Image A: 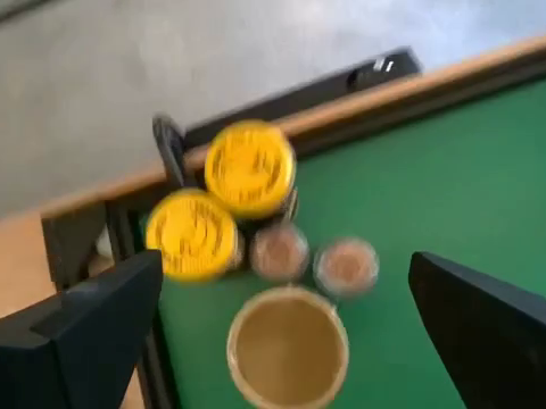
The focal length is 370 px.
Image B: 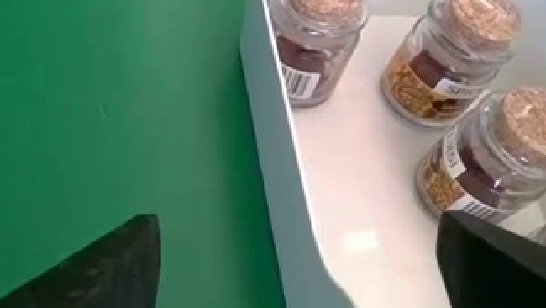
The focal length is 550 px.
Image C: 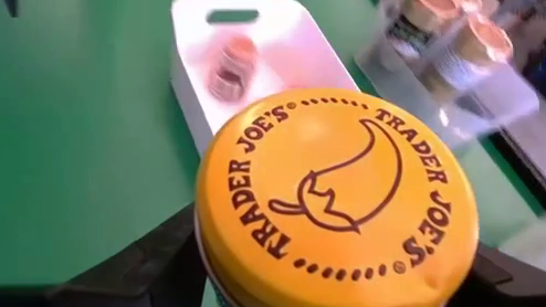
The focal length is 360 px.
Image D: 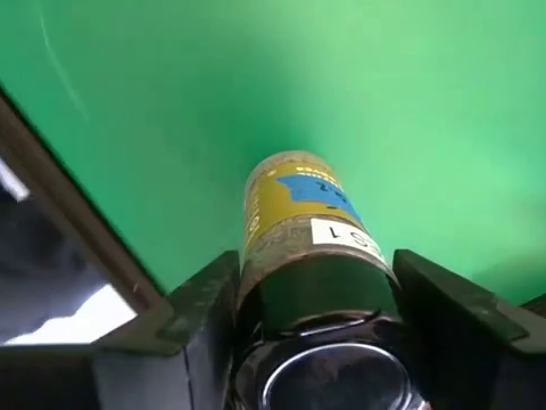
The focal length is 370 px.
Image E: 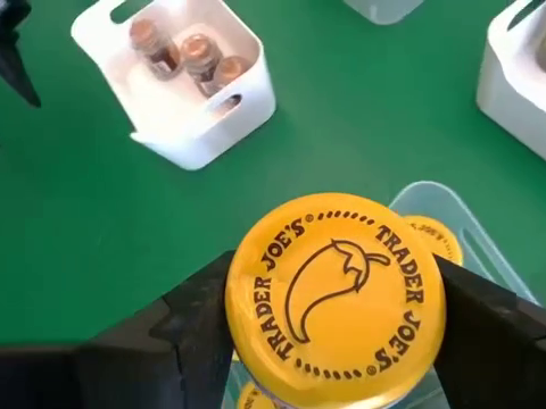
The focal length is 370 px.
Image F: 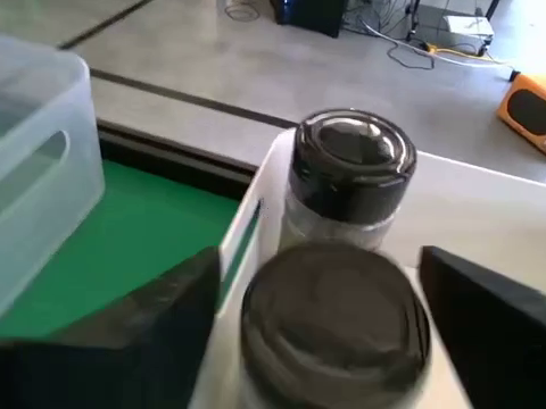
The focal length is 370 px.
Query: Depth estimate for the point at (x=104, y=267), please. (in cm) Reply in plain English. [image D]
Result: Measured from the camera, the point at (x=104, y=267) is 20.0cm away.
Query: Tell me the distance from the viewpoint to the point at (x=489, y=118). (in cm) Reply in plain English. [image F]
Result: The distance from the camera to the point at (x=489, y=118) is 194.4cm.
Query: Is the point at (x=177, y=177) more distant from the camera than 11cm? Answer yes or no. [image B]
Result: Yes
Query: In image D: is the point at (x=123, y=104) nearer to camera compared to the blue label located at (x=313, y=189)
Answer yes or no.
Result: No
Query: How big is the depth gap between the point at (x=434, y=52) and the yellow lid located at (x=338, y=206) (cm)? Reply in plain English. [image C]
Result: The additional distance from the camera to the point at (x=434, y=52), beyond the yellow lid located at (x=338, y=206), is 36.2cm.
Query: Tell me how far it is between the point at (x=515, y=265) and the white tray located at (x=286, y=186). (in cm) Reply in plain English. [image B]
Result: The distance from the point at (x=515, y=265) to the white tray located at (x=286, y=186) is 10.4cm.
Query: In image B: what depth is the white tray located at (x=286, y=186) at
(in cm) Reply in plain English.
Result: The distance from the camera to the white tray located at (x=286, y=186) comes out to 18.2cm.
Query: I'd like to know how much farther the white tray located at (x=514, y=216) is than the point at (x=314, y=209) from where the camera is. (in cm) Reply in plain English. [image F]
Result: The depth of the white tray located at (x=514, y=216) exceeds that of the point at (x=314, y=209) by 4.6cm.
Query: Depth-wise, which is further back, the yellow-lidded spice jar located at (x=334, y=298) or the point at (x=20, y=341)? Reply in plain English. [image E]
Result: Comparing the point at (x=20, y=341) and the yellow-lidded spice jar located at (x=334, y=298), the more distant object is the point at (x=20, y=341).
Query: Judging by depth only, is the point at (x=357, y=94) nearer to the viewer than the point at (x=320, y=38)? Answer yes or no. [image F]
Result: Yes
